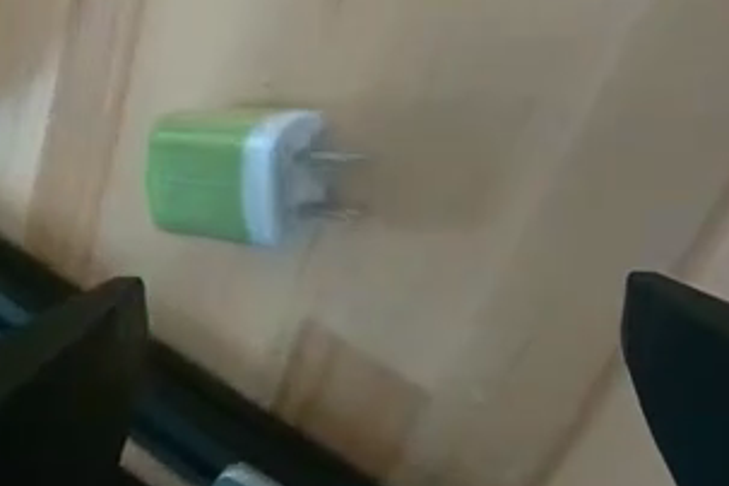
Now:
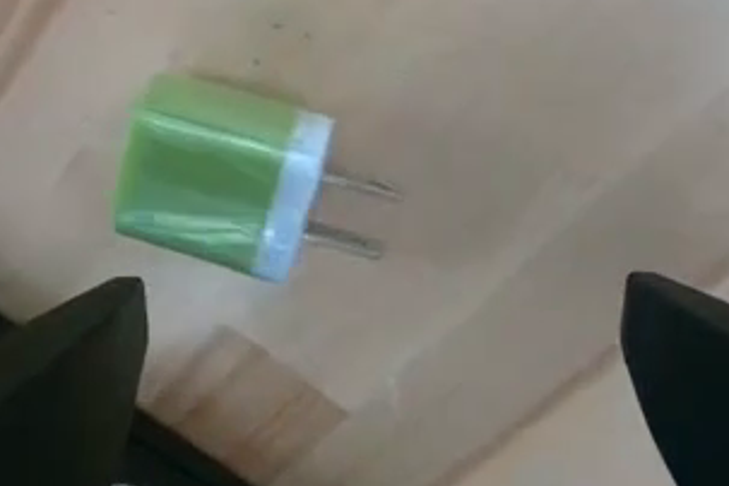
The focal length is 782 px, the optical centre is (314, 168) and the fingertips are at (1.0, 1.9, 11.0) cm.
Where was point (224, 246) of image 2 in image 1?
[224, 223]
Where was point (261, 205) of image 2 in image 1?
[235, 184]
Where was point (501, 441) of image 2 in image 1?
[584, 417]
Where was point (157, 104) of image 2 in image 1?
[164, 127]
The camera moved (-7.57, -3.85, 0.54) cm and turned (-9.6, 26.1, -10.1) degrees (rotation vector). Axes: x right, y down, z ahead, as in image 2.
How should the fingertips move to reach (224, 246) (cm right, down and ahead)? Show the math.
Same point in image 1: (224, 223)
Lens distortion: small
Corrected for the turn = (224, 223) rotated by (9.6, -26.1, 10.1) degrees = (-185, 32)
Shift in x = -185 - 224 = -409 px
Pixels from centre = -185 - 314 = -499 px
Depth = (focal length · move right - pixels from centre · move ahead) / shift = (782 · (-7.57) - (-499) · 0.54) / (-409) = (-5919.74 - (-269.46)) / (-409) = -5650.28 / (-409) = 13.8 cm
Right of the camera = (x - centre x) · depth / focal length = (224 - 314) · 13.8 / 782 = -1.6 cm
Down from the camera = (y - centre y) · depth / focal length = (246 - 168) · 13.8 / 782 = 1.4 cm
Offset = (right, down, depth) - fingertips = (-1.6, 1.4, 13.8) - (1.0, 1.9, 11.0) = (-2.6, -0.5, 2.8) cm
If I closed now, would that point be between the fingertips? no
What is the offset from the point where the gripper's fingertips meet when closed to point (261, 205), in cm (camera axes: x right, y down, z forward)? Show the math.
Same point in image 1: (235, 184)
Lens distortion: small
Corrected for the turn = (235, 184) rotated by (9.6, -26.1, 10.1) degrees = (-164, -11)
Shift in x = -164 - 261 = -425 px
Pixels from centre = -164 - 314 = -478 px
Depth = (focal length · move right - pixels from centre · move ahead) / shift = (782 · (-7.57) - (-478) · 0.54) / (-425) = (-5919.74 - (-258.12)) / (-425) = -5661.62 / (-425) = 13.3 cm
Right of the camera = (x - centre x) · depth / focal length = (261 - 314) · 13.3 / 782 = -0.9 cm
Down from the camera = (y - centre y) · depth / focal length = (205 - 168) · 13.3 / 782 = 0.6 cm
Offset = (right, down, depth) - fingertips = (-0.9, 0.6, 13.3) - (1.0, 1.9, 11.0) = (-1.9, -1.3, 2.3) cm
If I closed now, would that point be between the fingertips? no
